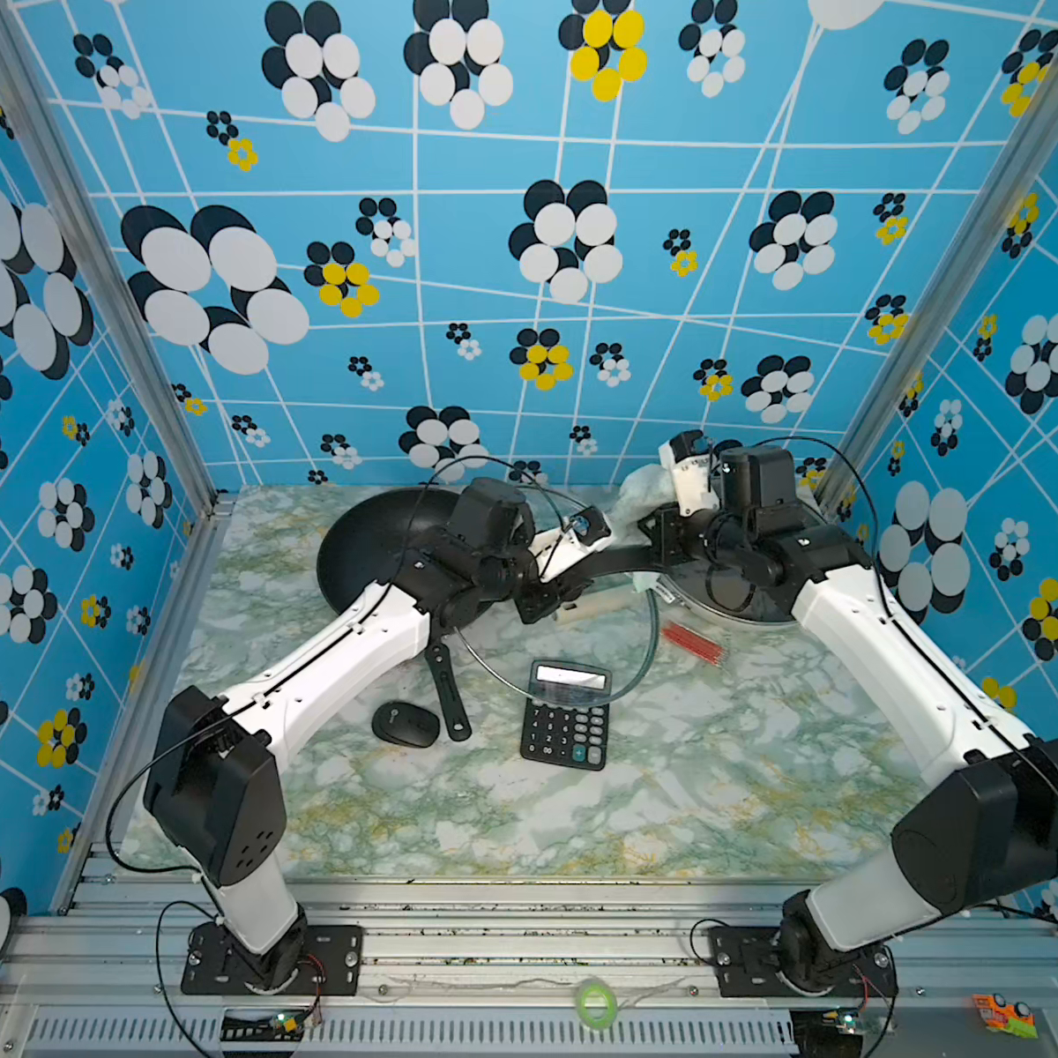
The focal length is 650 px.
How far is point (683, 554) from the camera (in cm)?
73.7
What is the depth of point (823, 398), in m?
1.092
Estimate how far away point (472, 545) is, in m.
0.612
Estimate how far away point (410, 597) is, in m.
0.569
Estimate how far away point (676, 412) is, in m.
1.131
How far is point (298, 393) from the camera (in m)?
1.100
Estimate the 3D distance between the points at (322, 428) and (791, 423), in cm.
82.8
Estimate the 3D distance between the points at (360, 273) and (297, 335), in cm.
14.3
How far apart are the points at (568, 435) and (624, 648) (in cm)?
39.7
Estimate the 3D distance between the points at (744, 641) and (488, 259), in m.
0.700
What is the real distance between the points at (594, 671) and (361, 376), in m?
0.604
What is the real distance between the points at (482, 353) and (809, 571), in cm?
65.6
